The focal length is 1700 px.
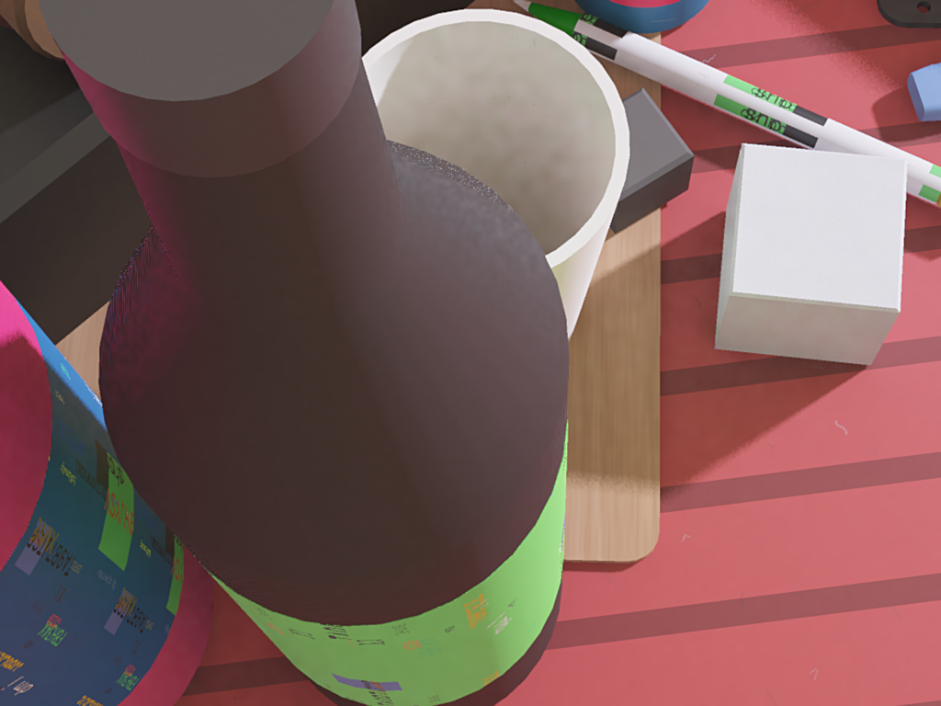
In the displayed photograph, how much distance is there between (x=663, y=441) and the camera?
1.515ft

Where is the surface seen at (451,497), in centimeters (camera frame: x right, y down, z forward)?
(-0.3, 2.2, 25.5)

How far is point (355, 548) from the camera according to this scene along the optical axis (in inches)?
10.04

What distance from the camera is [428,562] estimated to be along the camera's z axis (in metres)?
0.263

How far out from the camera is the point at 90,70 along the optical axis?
162 millimetres

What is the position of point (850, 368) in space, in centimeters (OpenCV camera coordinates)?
(10.4, 0.4, 46.6)

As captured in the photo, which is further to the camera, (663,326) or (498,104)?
(663,326)

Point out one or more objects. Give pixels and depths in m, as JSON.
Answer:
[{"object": "block", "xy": [811, 254], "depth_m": 0.432}]

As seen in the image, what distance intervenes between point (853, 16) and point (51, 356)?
0.926 ft

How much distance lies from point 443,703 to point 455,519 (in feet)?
0.504

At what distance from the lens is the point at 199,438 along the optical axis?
243mm

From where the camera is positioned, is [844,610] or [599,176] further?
[844,610]

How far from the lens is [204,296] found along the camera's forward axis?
8.44 inches

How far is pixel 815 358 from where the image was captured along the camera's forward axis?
1.528 feet

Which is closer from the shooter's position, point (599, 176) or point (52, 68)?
point (599, 176)

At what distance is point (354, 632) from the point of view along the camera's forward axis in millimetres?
302

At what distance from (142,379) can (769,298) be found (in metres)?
0.220
